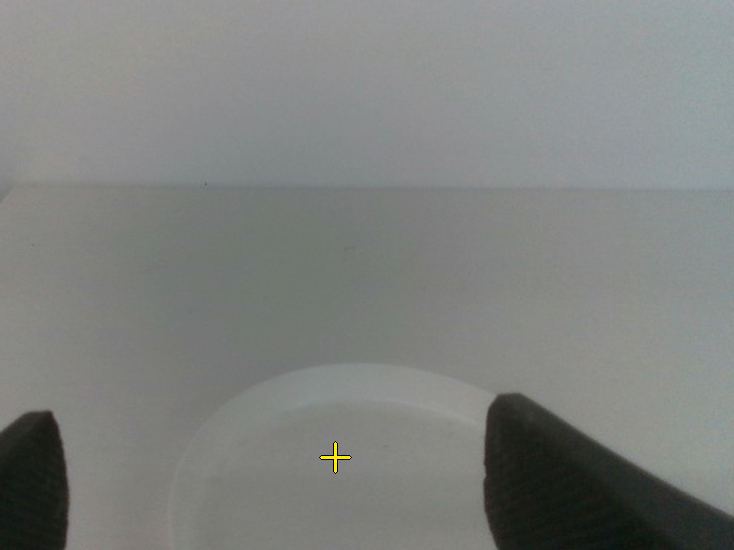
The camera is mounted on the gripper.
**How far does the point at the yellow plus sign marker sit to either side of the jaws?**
3.2 cm to the right

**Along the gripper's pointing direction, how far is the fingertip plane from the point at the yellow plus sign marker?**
17.5 cm

